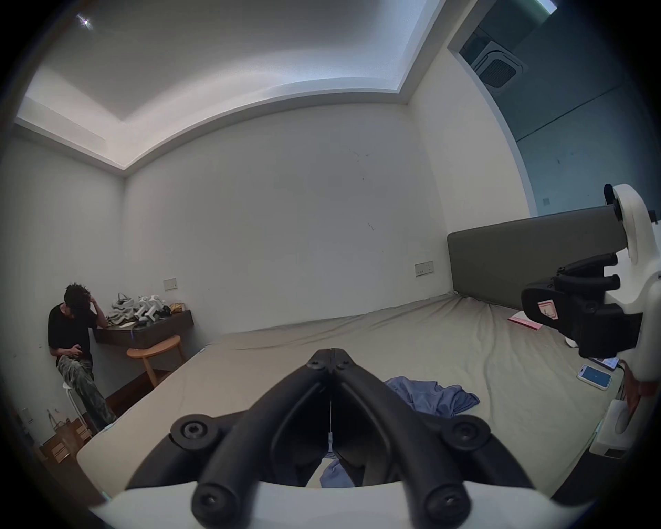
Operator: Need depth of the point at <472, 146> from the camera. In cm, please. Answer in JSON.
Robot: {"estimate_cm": 93.3}
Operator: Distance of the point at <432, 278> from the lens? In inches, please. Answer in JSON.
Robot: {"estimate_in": 58.7}
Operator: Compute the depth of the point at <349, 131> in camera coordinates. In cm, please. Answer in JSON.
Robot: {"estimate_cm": 143.6}
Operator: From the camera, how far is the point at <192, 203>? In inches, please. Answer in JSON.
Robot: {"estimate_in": 54.4}
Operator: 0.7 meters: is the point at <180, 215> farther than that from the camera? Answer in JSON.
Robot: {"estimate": true}
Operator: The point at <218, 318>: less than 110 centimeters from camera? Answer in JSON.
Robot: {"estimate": false}
